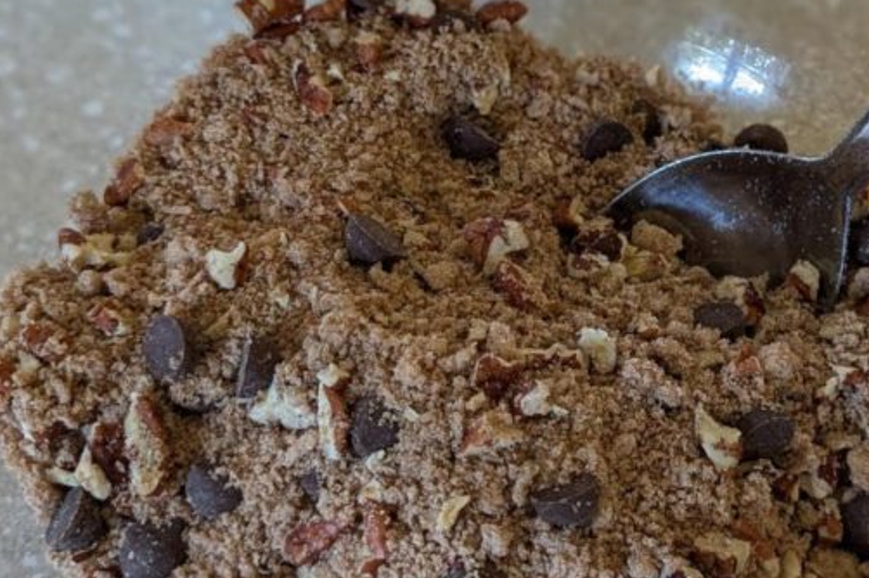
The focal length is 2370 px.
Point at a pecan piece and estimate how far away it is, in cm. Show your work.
Location: (146, 445)
Opposite edges: (142, 393), (149, 495)
Apparent span = √((149 − 142)² + (495 − 393)²) = 102 px
Real span ≈ 1.6 cm
Distance from the camera = focal length × real span / apparent span = 2370 × 1.6 / 102 = 37.2 cm
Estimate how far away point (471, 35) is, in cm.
41.4
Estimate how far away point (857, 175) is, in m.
0.40
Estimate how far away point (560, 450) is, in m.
0.36
